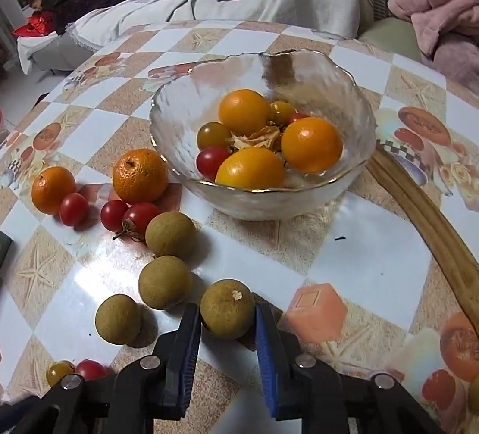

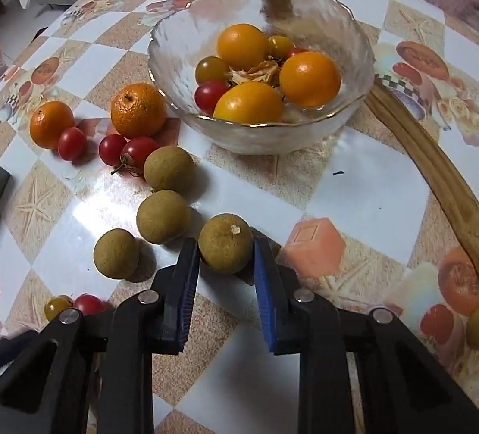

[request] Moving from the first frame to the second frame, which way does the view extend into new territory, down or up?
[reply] Down
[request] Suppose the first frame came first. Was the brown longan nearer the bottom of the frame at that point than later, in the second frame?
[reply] Yes
